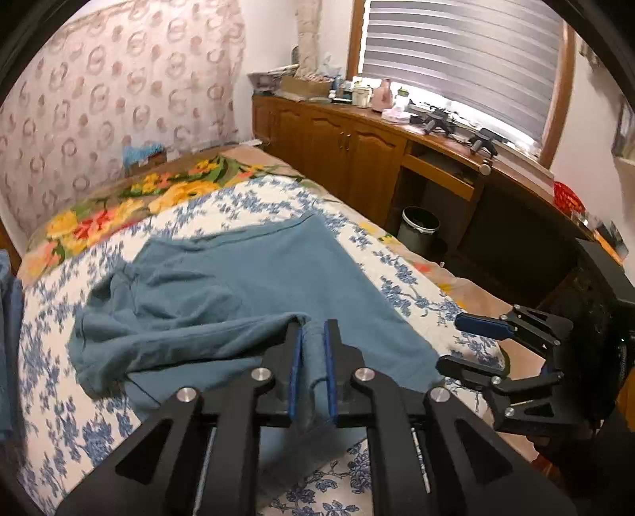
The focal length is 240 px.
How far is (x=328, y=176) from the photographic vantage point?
154.8 cm

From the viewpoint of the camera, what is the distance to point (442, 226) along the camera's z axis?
1.38 meters

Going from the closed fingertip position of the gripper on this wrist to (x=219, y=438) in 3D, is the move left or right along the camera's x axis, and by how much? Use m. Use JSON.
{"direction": "left", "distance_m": 0.025}

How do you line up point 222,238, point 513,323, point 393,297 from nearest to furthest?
point 513,323 → point 393,297 → point 222,238

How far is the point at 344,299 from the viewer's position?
24.2cm

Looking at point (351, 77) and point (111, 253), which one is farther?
point (351, 77)

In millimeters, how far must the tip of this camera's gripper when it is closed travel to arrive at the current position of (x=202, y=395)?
74

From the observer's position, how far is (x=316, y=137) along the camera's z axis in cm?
146.9

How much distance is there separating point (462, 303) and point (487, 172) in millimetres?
354

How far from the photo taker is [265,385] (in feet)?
0.23

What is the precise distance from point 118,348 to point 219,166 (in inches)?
44.97

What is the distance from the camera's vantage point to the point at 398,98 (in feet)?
3.92

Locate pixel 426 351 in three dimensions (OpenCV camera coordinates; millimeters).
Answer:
(101, 79, 196)

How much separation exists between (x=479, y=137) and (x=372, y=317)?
3.887 ft

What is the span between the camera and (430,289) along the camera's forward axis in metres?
0.27

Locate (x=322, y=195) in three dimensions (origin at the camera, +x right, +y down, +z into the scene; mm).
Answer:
(28, -271, 940)

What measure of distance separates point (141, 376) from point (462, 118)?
1707 millimetres

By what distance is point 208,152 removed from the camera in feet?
4.06

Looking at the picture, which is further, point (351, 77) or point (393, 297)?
point (351, 77)

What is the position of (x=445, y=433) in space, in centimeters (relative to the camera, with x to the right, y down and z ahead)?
(3.6, 4.7, 4.8)

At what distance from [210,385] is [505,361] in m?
0.31

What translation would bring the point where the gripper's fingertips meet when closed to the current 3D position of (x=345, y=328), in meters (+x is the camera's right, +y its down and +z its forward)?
(0.028, 0.023, 0.085)

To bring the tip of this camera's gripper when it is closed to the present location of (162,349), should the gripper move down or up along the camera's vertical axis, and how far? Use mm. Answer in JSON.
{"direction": "down", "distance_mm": 33}

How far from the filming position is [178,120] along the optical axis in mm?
1457

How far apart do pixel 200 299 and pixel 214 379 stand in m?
0.08

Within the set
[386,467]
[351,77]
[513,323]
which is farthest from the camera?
[351,77]
